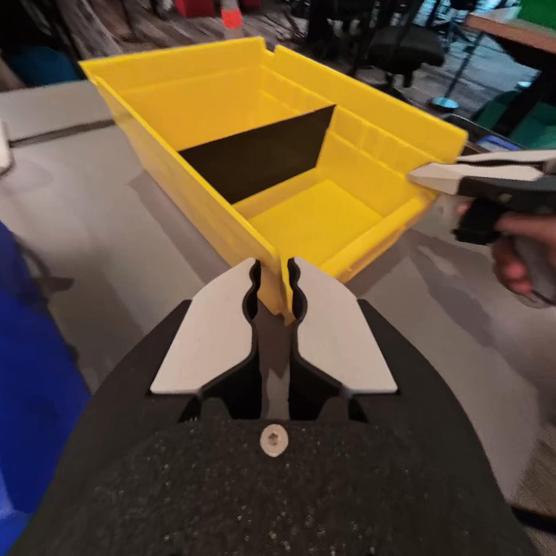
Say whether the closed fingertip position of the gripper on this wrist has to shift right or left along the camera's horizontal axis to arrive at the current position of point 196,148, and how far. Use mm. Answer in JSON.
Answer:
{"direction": "left", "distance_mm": 65}

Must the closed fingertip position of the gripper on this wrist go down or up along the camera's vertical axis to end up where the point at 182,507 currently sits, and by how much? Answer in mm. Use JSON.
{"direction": "down", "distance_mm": 50}

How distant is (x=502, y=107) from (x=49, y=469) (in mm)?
2448

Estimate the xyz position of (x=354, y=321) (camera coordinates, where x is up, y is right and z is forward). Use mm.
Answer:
(-15, 27, 84)

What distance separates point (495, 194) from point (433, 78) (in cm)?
346.2

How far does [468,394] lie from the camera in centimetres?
18.3

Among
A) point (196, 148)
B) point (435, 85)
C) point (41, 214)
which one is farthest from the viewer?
point (435, 85)

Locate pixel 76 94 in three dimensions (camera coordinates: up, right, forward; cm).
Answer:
(30.9, -34.0, 39.3)

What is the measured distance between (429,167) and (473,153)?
0.65m

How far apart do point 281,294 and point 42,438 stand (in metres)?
0.12

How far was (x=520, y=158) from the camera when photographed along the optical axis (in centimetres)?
17.9

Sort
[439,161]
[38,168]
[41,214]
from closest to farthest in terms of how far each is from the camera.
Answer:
[439,161] → [41,214] → [38,168]

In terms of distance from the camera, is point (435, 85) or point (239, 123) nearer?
point (239, 123)

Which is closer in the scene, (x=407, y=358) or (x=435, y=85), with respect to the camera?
(x=407, y=358)

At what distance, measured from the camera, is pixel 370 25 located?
5.076 ft

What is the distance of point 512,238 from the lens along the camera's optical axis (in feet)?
0.62

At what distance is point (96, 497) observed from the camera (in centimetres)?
4.1

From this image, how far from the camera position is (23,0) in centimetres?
135.6

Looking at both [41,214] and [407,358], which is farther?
[41,214]

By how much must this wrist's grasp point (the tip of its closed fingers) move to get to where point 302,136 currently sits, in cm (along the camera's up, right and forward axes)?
(14.8, 2.9, 11.8)

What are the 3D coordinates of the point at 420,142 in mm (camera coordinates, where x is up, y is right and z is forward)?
(126, 132, 217)

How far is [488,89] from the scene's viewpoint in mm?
2424

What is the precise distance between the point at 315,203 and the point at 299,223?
4.2 cm

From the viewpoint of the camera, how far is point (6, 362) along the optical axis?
0.344 ft

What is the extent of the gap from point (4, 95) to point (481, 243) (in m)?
0.69

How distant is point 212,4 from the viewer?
10.026 ft

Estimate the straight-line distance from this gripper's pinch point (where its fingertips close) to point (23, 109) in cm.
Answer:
50.4
